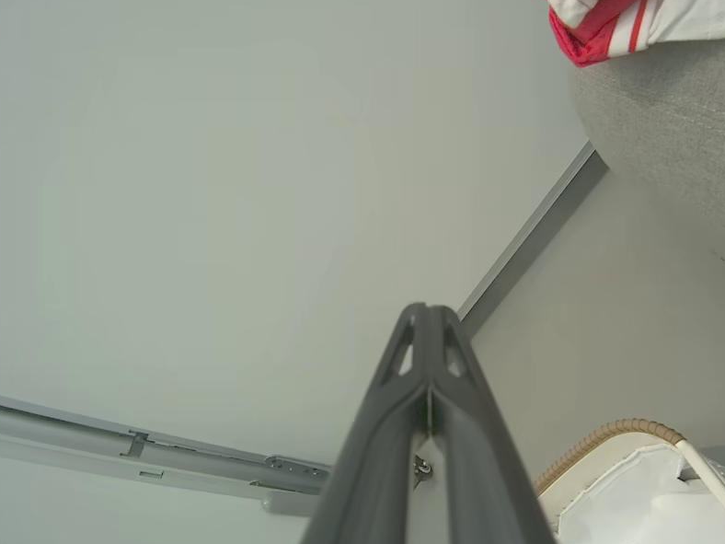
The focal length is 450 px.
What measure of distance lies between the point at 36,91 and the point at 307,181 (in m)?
0.340

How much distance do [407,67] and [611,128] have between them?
1.203 ft

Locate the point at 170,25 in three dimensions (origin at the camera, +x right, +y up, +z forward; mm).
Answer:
(-226, 293, 583)

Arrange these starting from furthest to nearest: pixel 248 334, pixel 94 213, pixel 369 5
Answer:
1. pixel 248 334
2. pixel 94 213
3. pixel 369 5

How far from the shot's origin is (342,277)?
75.9 cm

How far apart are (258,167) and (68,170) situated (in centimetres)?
24.6

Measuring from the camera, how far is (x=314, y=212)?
703 mm

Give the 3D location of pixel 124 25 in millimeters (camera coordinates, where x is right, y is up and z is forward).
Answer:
(-278, 289, 579)

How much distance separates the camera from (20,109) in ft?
1.990

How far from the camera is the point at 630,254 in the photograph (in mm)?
649

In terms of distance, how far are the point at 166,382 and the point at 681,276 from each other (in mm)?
860

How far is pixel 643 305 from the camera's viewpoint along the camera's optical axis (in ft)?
1.933

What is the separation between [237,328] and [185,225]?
193mm

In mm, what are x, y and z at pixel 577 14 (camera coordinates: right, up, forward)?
(103, 124, 213)

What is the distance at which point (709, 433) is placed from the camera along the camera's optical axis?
0.439 meters

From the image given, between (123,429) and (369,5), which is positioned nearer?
(369,5)

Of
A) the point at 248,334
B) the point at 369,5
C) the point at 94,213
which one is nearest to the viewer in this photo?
the point at 369,5

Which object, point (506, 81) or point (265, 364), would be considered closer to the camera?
point (506, 81)

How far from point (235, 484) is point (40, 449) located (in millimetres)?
353

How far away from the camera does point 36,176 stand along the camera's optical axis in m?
0.647

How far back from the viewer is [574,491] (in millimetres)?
404

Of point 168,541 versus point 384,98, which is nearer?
point 384,98

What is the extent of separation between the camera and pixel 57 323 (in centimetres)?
76.3
